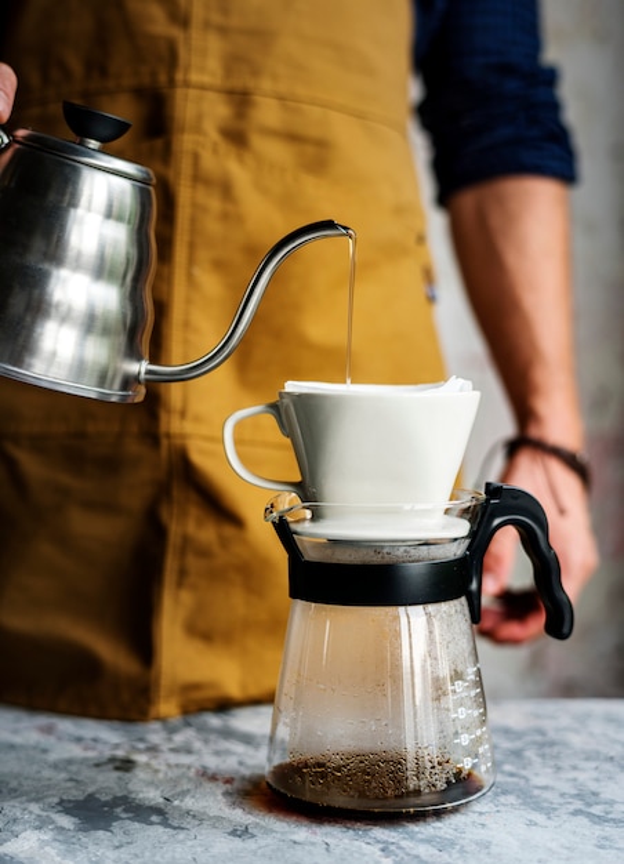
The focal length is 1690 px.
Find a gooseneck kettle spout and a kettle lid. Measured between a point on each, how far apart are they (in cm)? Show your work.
Gooseneck kettle spout: at (247, 302), depth ~ 97.0 cm
Kettle lid: at (89, 142), depth ~ 94.4 cm
Gap in the image plane ~ 12.4 cm
Depth gap = 97.0 - 94.4 = 2.6 cm
Straight-line distance = sqrt(gap in the image plane**2 + depth gap**2) = sqrt(12.4**2 + 2.6**2) = 12.7 cm
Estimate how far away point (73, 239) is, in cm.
93.4
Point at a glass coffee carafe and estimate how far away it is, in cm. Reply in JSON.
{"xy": [394, 648], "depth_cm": 97.6}
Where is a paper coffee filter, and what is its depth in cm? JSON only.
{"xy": [377, 388], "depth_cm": 99.2}
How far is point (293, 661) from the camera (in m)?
1.009
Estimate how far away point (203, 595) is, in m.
1.283
